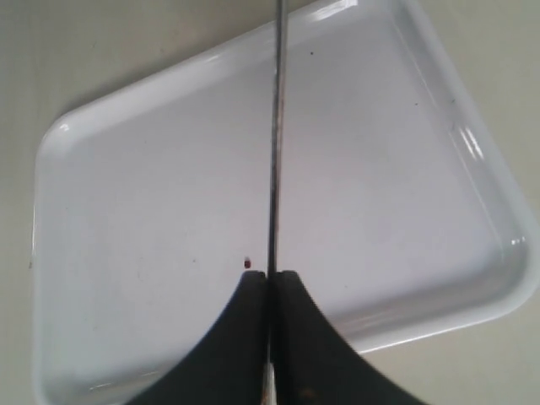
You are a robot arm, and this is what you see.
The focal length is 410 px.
the spot at 303,364/the spot at 184,176 farther from lens: The spot at 184,176
the skewer at 275,126 depth: 9.4 inches
depth to the spot at 126,229: 9.9 inches
range the skewer at 275,126 to the tray at 126,211: 4.1 inches
the tray at 126,211 depth from viewpoint: 10.1 inches
measured depth of the spot at 169,140: 10.4 inches
distance camera to the spot at 486,178: 7.5 inches
